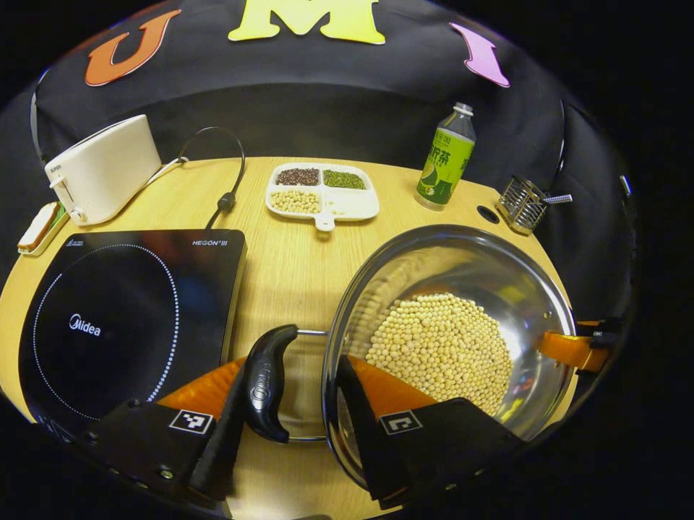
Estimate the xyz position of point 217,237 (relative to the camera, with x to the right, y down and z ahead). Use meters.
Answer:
(-0.113, -0.023, 0.181)

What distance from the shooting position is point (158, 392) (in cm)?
8.3

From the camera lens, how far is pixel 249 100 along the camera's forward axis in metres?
0.326

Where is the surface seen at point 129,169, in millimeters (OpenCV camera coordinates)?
(-341, -177, 219)

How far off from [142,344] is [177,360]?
1.27 inches

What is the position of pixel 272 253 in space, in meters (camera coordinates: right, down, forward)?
(-0.077, -0.008, 0.233)

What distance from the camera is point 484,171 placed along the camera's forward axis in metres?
0.526

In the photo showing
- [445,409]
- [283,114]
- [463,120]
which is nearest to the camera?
[445,409]

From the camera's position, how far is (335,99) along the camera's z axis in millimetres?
366

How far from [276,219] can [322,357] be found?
188mm

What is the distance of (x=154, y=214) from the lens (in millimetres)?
238

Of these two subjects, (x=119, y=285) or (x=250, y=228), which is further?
(x=250, y=228)

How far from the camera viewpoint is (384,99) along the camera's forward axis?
37.7cm

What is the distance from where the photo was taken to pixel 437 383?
16.5cm

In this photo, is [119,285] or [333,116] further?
[333,116]

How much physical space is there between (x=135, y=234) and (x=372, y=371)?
0.252m

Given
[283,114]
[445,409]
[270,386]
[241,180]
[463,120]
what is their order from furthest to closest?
[283,114], [241,180], [463,120], [270,386], [445,409]

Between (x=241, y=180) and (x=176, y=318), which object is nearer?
(x=176, y=318)

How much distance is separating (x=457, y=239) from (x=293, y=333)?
0.554 feet

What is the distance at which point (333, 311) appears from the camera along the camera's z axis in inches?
7.96

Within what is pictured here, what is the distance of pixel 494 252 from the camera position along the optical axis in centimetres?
20.9

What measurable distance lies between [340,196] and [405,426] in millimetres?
295

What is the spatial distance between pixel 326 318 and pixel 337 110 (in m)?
0.454
